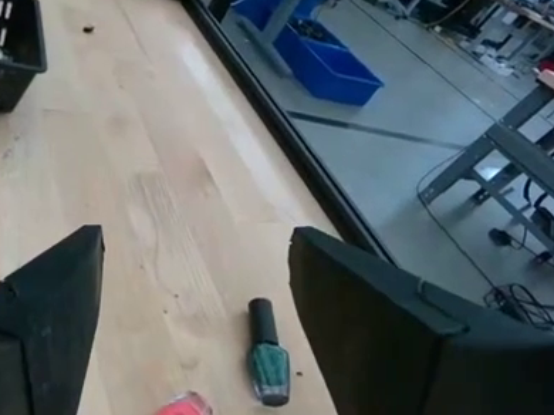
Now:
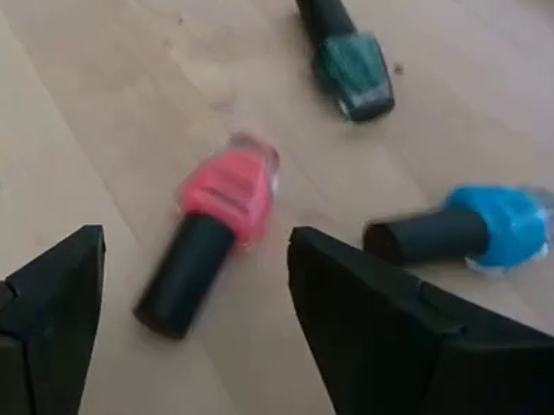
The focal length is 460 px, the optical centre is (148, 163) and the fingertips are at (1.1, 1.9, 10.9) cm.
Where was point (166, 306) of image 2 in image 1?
out of view
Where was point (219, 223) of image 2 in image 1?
out of view
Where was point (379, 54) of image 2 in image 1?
[287, 363]
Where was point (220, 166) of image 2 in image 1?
[178, 410]
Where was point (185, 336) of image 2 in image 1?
out of view
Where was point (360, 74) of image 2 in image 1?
[273, 373]
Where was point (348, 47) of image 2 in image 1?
[270, 352]
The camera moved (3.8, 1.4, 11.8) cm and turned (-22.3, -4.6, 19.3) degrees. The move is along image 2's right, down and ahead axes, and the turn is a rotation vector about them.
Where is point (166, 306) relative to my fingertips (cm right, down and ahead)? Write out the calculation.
In image 1: out of view, so can't triangulate
Estimated depth ≈ 11.4 cm
Right of the camera = (x − centre x) × depth / focal length = (166 − 148) × 11.4 / 460 = 0.4 cm
Down from the camera = (y − centre y) × depth / focal length = (306 − 163) × 11.4 / 460 = 3.5 cm
Offset = (right, down, depth) − fingertips = (0.4, 3.5, 11.4) − (1.1, 1.9, 10.9) = (-0.7, 1.6, 0.5) cm
Between the fingers? maybe
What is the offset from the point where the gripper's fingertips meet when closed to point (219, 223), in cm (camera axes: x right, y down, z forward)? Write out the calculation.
In image 1: out of view, so can't triangulate
Estimated depth ≈ 12.7 cm
Right of the camera = (x − centre x) × depth / focal length = (219 − 148) × 12.7 / 460 = 2.0 cm
Down from the camera = (y − centre y) × depth / focal length = (223 − 163) × 12.7 / 460 = 1.7 cm
Offset = (right, down, depth) − fingertips = (2.0, 1.7, 12.7) − (1.1, 1.9, 10.9) = (0.9, -0.2, 1.8) cm
Between the fingers? no
